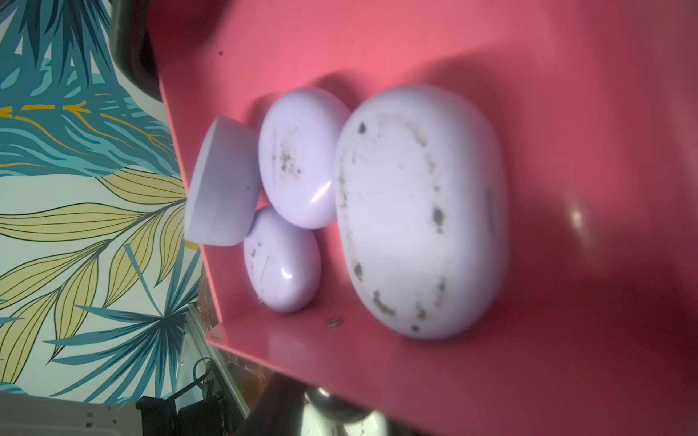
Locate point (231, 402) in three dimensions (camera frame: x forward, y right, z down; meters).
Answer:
(0.406, -0.184, 0.291)

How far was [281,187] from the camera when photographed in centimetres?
9.5

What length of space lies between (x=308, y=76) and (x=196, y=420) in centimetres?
48.6

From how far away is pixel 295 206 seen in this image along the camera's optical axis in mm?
93

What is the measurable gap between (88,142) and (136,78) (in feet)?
1.690

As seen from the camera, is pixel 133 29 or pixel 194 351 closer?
pixel 133 29

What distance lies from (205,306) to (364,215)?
613 mm

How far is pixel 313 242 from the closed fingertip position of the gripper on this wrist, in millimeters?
44

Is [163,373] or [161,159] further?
[163,373]

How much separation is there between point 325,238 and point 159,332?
0.718 metres

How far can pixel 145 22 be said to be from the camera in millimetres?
106

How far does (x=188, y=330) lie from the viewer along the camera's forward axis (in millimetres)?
617

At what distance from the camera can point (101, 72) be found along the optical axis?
18.45 inches

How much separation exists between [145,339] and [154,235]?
0.783 ft

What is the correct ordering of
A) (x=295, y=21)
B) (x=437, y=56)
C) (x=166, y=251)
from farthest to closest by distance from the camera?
(x=166, y=251) > (x=295, y=21) > (x=437, y=56)

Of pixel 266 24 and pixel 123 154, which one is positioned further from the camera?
pixel 123 154

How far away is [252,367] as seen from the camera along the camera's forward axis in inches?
14.72

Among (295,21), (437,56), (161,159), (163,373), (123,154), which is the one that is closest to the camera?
(437,56)

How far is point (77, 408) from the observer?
269mm

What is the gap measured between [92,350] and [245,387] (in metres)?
0.408

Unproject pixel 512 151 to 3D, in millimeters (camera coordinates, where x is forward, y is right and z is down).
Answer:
(53, 37, -13)

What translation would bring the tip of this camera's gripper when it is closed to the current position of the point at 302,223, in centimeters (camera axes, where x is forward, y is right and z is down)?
(0.0, -1.6, -4.7)

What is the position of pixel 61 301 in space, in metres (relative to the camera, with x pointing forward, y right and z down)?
(0.480, -0.552, 0.160)

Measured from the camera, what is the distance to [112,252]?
521 millimetres

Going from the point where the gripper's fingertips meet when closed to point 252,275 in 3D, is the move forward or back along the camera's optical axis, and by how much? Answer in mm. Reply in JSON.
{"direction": "forward", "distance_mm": 28}

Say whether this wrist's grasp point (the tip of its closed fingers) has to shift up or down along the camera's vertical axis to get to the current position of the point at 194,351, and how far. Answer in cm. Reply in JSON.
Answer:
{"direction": "down", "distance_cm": 24.2}

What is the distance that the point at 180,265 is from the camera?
0.614m
